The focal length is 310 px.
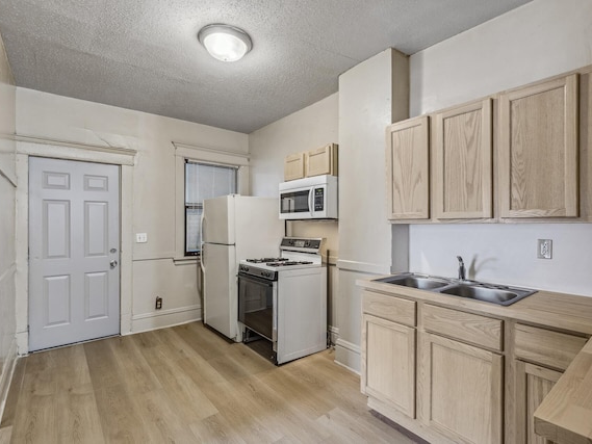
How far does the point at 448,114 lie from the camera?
2025mm

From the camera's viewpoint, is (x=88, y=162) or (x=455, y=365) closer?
(x=455, y=365)

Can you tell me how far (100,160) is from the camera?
11.8ft

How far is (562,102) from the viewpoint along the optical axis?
1.56 meters

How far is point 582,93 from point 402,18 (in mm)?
1190

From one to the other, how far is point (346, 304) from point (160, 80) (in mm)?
2802

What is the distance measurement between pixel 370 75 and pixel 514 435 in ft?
8.48

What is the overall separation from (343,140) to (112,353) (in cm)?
316

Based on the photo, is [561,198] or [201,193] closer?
[561,198]

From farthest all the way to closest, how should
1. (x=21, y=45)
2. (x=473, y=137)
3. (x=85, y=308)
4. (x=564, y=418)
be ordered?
(x=85, y=308) → (x=21, y=45) → (x=473, y=137) → (x=564, y=418)

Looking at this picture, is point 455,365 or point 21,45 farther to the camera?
point 21,45

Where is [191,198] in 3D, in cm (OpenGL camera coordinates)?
(-144, 33, -432)

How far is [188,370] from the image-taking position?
283 cm

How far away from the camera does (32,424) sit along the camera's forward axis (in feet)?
6.88

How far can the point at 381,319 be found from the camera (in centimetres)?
208

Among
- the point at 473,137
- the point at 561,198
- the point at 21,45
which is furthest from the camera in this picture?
the point at 21,45

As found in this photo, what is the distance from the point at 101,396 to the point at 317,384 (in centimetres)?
169

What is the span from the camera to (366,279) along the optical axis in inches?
89.3

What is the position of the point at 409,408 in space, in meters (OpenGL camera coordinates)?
(0.70, -1.14, -1.89)

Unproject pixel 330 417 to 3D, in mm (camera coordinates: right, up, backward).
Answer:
(239, -1352, -2139)

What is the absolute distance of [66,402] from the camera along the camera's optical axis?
2.34m

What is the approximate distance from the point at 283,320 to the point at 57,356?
231 cm

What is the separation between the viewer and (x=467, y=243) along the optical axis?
2.21 metres
